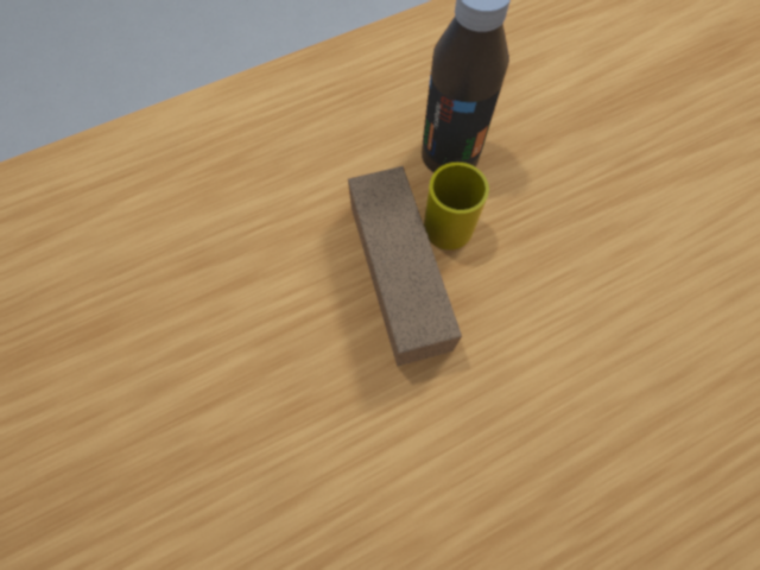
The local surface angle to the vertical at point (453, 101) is 0°.
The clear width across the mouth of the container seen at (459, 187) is 0.04 m.
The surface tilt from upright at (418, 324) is 90°.
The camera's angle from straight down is 21°.
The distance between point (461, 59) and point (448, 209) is 0.09 m.
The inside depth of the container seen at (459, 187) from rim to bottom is 0.05 m.
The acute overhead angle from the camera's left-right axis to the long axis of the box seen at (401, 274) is 75°.
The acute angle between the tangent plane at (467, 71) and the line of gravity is 22°.
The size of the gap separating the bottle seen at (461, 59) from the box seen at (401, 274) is 0.03 m.
